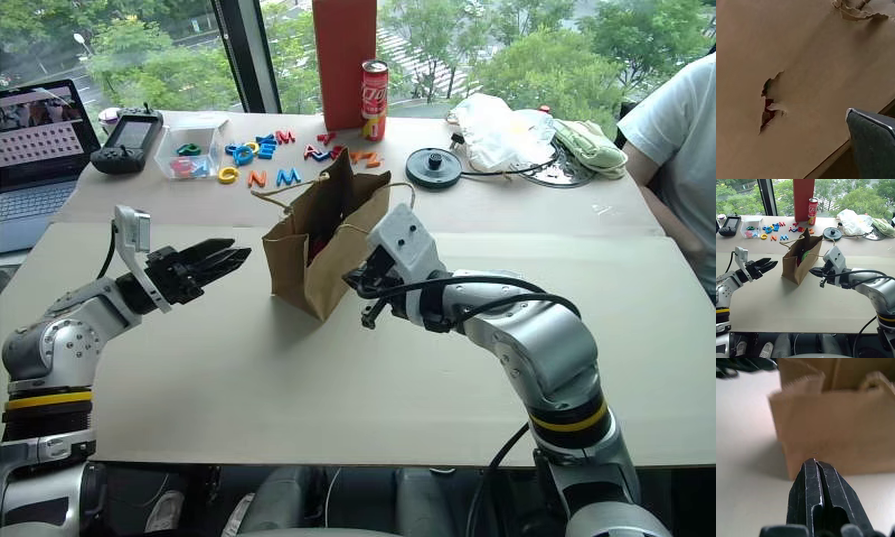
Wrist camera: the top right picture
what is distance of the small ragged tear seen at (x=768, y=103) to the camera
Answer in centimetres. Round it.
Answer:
18 centimetres
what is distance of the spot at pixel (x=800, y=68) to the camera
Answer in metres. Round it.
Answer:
0.17 metres
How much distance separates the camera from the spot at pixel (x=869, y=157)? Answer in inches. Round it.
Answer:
4 inches
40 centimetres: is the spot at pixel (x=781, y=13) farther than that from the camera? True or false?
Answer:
false
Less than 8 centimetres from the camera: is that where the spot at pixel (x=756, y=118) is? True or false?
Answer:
false
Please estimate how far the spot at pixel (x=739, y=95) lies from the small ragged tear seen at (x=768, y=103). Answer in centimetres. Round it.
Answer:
3 centimetres
